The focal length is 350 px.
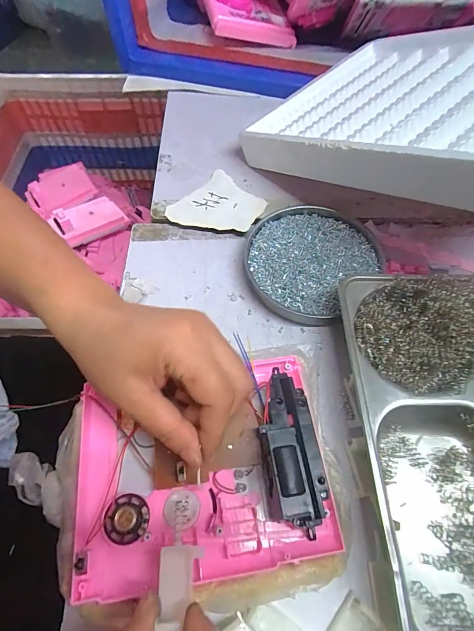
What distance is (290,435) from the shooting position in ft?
0.720

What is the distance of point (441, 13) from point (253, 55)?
0.850ft

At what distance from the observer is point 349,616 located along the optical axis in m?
0.228

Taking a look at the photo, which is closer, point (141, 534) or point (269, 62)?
point (141, 534)

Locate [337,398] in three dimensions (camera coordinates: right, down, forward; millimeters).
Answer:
(87, 72, 303)

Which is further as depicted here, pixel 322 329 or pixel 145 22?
pixel 145 22

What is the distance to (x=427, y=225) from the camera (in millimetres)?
397

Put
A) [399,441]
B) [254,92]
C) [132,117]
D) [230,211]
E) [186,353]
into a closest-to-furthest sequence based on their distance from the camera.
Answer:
[186,353] → [399,441] → [230,211] → [254,92] → [132,117]

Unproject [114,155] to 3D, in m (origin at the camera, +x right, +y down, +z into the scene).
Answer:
(-0.425, -0.553, 1.213)

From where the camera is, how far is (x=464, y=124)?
28.9 centimetres

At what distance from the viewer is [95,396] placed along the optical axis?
0.841 feet

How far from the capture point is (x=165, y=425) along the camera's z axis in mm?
204

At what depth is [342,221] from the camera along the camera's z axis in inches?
14.84

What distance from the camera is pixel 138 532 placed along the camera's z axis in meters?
0.218

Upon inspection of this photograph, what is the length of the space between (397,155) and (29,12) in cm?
230.8

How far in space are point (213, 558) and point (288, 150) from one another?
1.178 ft

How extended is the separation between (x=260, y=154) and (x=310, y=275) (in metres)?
0.158

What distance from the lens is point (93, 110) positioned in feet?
3.439

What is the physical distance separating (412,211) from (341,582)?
35.7cm

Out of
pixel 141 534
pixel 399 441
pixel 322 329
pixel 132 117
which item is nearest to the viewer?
pixel 141 534

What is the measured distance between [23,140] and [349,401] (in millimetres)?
1323

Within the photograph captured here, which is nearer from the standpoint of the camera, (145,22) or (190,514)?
(190,514)

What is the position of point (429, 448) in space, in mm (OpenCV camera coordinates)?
(151, 104, 274)
